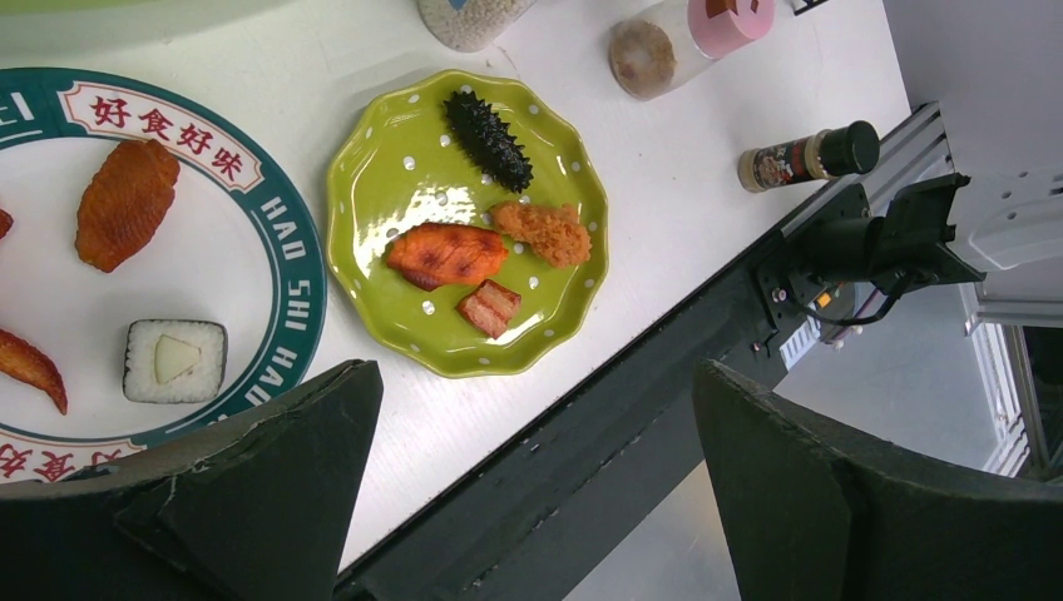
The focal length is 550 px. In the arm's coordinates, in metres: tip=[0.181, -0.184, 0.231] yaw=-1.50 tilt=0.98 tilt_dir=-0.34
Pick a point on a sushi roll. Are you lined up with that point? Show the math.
Sushi roll: at (174, 349)
Spot straight below the gripper: (360, 334)
Error right in the picture ~ -0.095 m
Error up in the picture ~ -0.004 m
Picture right, in the arm's axes = (cos(yaw), sin(yaw)) = (cos(-1.50), sin(-1.50)) = (0.071, -0.997)
Picture up, in the arm's axes = (-sin(yaw), cos(yaw)) = (0.997, 0.071)
Move = error right * picture right + error up * picture up = -0.095 * (0.071, -0.997) + (-0.004) * (0.997, 0.071) = (-0.011, 0.094) m
Goal = tip + move = (0.181, -0.184) + (-0.011, 0.094) = (0.170, -0.090) m
Distance to move = sqrt((-0.011)**2 + 0.094**2) = 0.095 m
Lined up (within 0.02 m)? 0.095 >= 0.02, so no
